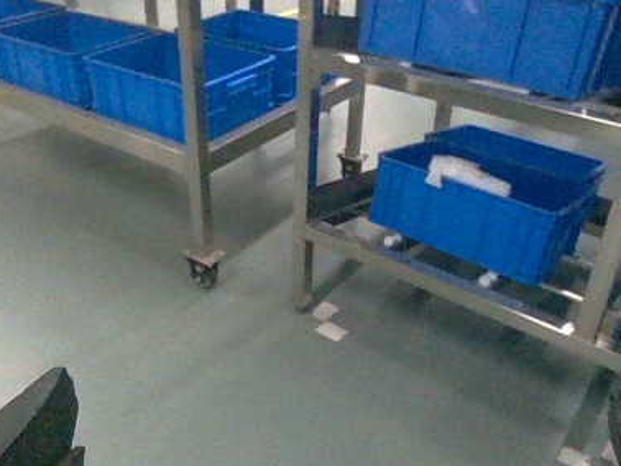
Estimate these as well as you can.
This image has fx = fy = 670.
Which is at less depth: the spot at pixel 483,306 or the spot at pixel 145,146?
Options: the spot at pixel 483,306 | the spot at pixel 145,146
the spot at pixel 483,306
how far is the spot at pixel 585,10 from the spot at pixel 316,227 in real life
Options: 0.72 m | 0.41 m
0.72 m
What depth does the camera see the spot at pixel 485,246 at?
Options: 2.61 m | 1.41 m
1.41 m
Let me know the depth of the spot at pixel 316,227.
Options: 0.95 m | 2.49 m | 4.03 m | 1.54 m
1.54 m
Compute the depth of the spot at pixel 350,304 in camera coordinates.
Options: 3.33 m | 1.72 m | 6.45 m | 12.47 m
1.72 m
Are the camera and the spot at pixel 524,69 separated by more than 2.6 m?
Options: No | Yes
No
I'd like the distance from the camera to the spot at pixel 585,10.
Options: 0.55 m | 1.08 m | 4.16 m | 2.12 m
1.08 m
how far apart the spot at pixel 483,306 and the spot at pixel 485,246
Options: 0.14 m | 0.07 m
0.14 m
